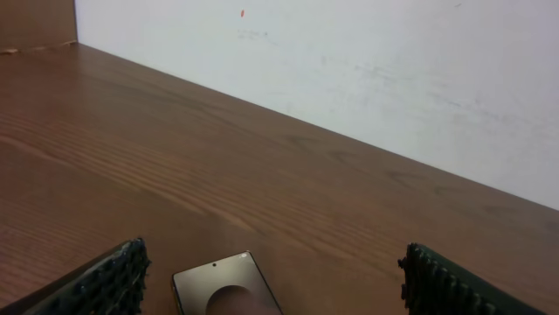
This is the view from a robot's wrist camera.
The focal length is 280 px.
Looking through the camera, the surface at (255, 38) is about 21.7 in away.
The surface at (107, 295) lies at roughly 2.9 in from the camera.
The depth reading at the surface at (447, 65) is 20.4 in.
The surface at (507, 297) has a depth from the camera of 2.4 in.
